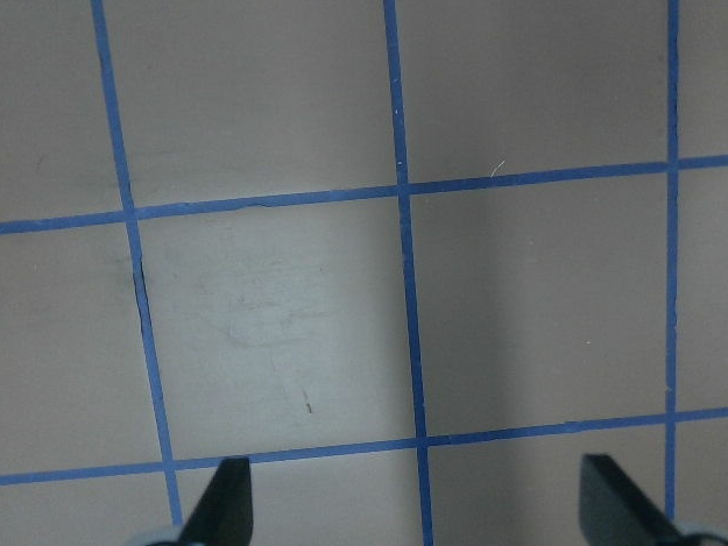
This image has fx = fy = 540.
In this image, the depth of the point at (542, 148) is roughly 47.0 centimeters.
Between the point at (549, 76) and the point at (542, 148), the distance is 6.1 centimeters.
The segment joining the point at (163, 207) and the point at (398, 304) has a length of 22.5 centimeters.
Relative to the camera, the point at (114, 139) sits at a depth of 46.4 centimeters.
